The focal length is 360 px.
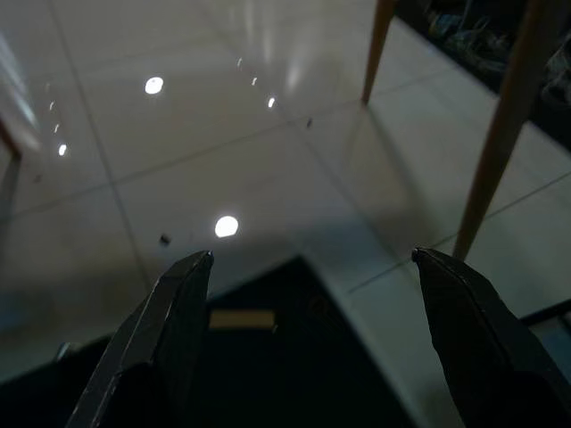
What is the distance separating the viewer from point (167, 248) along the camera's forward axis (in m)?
0.879

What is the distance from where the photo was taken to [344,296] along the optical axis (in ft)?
2.737

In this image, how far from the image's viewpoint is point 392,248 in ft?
2.960

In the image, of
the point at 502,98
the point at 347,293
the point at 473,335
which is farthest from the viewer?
the point at 347,293

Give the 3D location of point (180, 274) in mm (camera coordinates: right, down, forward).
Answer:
(-26, 16, 90)

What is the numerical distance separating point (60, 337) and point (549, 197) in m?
1.284

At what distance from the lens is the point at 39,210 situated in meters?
0.903

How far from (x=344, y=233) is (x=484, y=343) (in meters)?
0.856

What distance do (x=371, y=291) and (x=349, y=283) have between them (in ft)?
0.176

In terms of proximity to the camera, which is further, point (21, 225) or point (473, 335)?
point (21, 225)

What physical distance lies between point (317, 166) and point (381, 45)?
0.384 m

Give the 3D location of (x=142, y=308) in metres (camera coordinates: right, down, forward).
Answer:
(-0.032, 0.021, 0.080)

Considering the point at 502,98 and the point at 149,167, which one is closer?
the point at 502,98

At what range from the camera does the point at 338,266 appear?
872 mm

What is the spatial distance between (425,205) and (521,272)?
0.902ft

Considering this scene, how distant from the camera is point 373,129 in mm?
1112

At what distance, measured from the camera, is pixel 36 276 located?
0.832 meters

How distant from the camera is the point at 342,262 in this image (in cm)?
87.6

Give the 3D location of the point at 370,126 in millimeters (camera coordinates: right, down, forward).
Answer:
(265, -264, 1122)

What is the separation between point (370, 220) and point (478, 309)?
0.891 m

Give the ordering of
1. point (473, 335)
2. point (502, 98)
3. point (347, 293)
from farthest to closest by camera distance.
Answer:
point (347, 293), point (502, 98), point (473, 335)

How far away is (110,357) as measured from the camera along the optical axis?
0.223 feet
